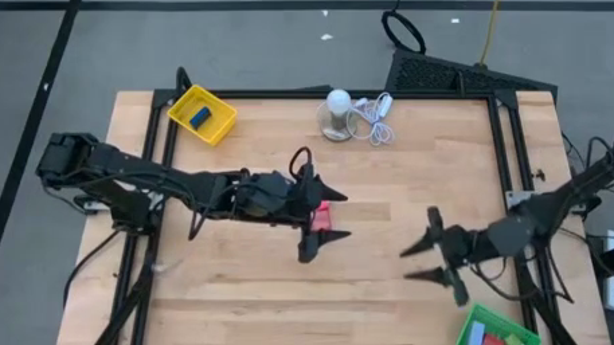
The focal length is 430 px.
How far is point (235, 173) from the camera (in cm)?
73.1
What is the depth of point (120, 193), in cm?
84.5
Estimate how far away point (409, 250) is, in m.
0.79
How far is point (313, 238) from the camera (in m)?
0.73
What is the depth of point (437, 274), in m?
0.75
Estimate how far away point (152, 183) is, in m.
0.68
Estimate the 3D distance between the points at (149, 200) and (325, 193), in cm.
40.1
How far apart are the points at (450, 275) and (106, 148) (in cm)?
60.8
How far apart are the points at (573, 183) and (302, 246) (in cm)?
48.0
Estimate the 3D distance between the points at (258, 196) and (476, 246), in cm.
39.2
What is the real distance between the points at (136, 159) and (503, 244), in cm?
60.0
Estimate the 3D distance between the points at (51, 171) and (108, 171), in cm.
9.1
